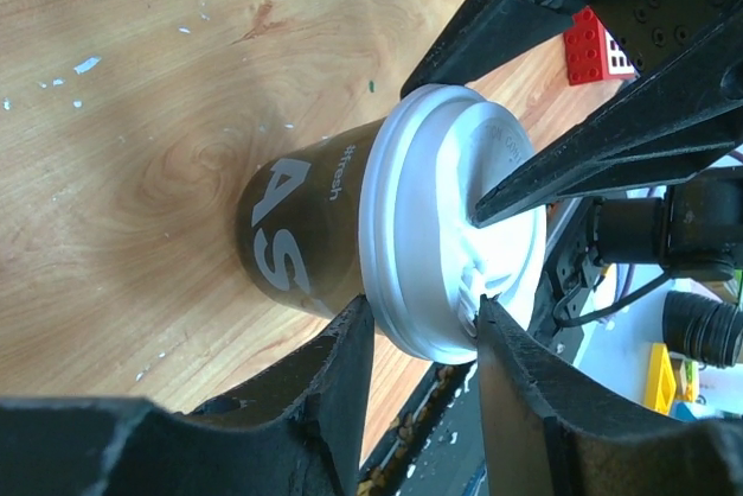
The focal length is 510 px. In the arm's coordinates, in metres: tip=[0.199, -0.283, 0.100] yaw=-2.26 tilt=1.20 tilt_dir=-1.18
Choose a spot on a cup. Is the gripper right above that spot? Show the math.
Cup: at (356, 228)
Going straight down, the gripper lands at: (295, 299)
Error right in the picture: about -0.017 m (measured in the arm's xy plane; from this camera angle, the point appears right of the landing spot)
Error up in the picture: about 0.022 m
Picture right, in the arm's axes = (cos(yaw), sin(yaw)) = (cos(-2.26), sin(-2.26)) = (-0.636, -0.772)
Picture up, in the arm's axes = (-sin(yaw), cos(yaw)) = (0.772, -0.636)
Move = error right * picture right + error up * picture up = -0.017 * (-0.636, -0.772) + 0.022 * (0.772, -0.636) = (0.028, -0.001) m
New position = tip + move = (0.199, -0.283) + (0.028, -0.001) = (0.227, -0.284) m
Distance to move = sqrt(0.028^2 + (-0.001)^2) = 0.028 m
Lined up (within 0.02 m)? 0.028 >= 0.02, so no
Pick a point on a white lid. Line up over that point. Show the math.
White lid: at (453, 145)
Going straight down, the gripper lands at: (295, 299)
Error right in the picture: about -0.006 m (measured in the arm's xy plane; from this camera angle, the point appears right of the landing spot)
Error up in the picture: about 0.045 m
Picture right, in the arm's axes = (cos(yaw), sin(yaw)) = (cos(-2.26), sin(-2.26)) = (-0.636, -0.772)
Picture up, in the arm's axes = (-sin(yaw), cos(yaw)) = (0.772, -0.636)
Move = error right * picture right + error up * picture up = -0.006 * (-0.636, -0.772) + 0.045 * (0.772, -0.636) = (0.039, -0.024) m
New position = tip + move = (0.199, -0.283) + (0.039, -0.024) = (0.238, -0.307) m
Distance to move = sqrt(0.039^2 + (-0.024)^2) = 0.046 m
Lined up before moving (within 0.02 m)? 0.046 >= 0.02, so no
